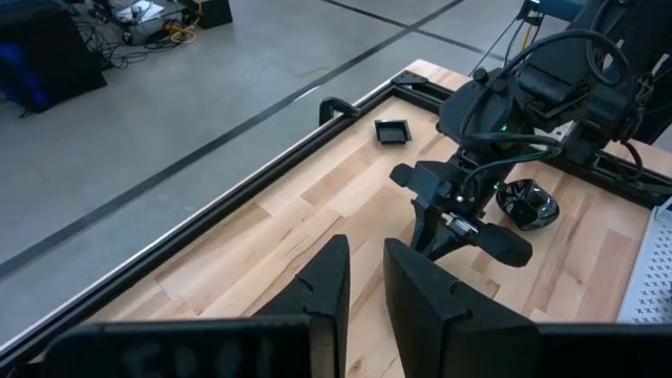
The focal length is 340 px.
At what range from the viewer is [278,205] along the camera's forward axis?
1.725ft

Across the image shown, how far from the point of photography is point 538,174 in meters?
0.578

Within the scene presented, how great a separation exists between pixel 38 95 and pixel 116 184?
37.56 inches

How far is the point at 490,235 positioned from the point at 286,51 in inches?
106.97

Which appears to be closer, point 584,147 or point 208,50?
point 584,147

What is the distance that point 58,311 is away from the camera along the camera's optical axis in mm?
391

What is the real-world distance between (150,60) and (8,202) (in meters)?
1.440

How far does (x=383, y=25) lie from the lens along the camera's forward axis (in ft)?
10.052

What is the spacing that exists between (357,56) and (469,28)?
3.797 feet

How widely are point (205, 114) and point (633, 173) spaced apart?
2.125m

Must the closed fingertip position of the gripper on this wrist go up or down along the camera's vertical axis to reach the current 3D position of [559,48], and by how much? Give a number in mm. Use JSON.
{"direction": "up", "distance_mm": 169}

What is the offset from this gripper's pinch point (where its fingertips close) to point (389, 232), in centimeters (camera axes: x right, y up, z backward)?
(6.3, -4.0, -38.5)

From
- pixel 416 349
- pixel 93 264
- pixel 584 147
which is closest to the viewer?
pixel 416 349

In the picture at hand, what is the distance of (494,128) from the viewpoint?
326 mm

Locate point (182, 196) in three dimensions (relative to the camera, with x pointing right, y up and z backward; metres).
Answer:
(-0.777, -0.024, -1.680)

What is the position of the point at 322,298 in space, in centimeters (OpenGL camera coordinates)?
(-0.3, -2.1, -6.6)

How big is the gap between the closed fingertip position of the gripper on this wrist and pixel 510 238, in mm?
285

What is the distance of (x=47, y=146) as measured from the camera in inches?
75.29

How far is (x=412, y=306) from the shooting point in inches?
3.04

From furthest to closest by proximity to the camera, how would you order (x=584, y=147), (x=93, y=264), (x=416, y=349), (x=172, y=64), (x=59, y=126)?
(x=172, y=64)
(x=59, y=126)
(x=93, y=264)
(x=584, y=147)
(x=416, y=349)

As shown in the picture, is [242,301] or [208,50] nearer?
[242,301]

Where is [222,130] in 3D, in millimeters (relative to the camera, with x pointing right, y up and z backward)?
(-702, 369, -2042)

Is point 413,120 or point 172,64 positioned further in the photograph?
point 172,64

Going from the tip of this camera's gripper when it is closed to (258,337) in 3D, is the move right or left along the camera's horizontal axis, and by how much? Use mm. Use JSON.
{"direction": "left", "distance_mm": 19}

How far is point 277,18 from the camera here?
3.153 metres

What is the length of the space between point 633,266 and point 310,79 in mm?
2275

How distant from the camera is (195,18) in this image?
293.2cm
